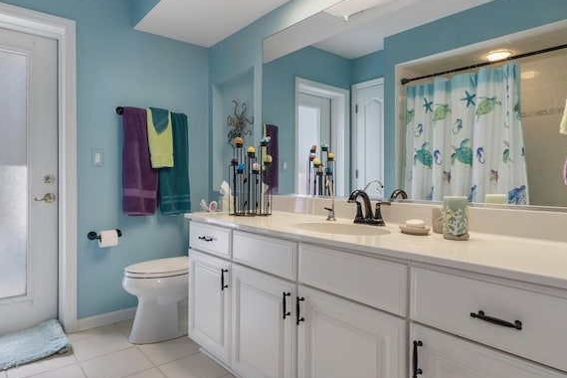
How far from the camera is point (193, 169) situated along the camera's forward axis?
2.85 meters

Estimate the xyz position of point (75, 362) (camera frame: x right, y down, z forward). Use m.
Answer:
(-1.15, 0.96, 1.88)

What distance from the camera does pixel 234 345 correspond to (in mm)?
1630

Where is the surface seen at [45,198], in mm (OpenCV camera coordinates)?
(-1595, 63, 2269)

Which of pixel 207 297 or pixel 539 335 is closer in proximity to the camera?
pixel 539 335

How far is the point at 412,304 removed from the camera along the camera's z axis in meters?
0.99

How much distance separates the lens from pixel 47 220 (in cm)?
229

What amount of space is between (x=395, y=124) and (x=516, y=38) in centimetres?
55

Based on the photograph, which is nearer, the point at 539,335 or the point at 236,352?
the point at 539,335

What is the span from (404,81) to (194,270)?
1456 mm

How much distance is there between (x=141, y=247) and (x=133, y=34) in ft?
5.16

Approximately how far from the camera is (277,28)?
2257 mm

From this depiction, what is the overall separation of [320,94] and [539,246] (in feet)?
4.23

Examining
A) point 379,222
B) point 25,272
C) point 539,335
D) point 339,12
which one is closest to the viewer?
point 539,335

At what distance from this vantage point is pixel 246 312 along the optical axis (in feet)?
5.12

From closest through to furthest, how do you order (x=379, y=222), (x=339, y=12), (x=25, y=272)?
(x=379, y=222), (x=339, y=12), (x=25, y=272)

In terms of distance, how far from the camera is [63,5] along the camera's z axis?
2197mm

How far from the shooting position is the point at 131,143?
2431 mm

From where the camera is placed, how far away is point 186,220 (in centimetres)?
285

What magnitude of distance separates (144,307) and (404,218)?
1634 millimetres

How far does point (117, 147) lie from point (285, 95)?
4.14 ft

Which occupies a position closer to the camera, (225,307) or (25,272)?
(225,307)

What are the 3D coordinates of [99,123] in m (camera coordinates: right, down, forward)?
(-1.27, -0.45, 2.37)
